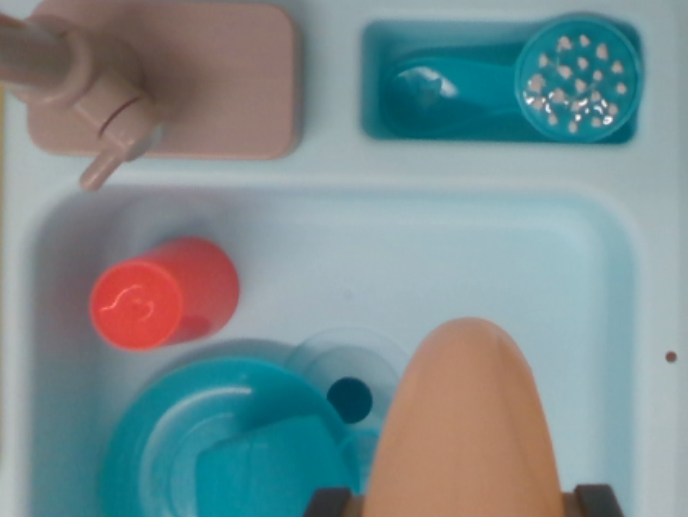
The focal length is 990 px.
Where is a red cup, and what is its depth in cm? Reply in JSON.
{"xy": [169, 295], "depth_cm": 33.6}
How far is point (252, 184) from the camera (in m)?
0.33
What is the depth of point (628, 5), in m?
0.33
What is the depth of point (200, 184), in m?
0.33
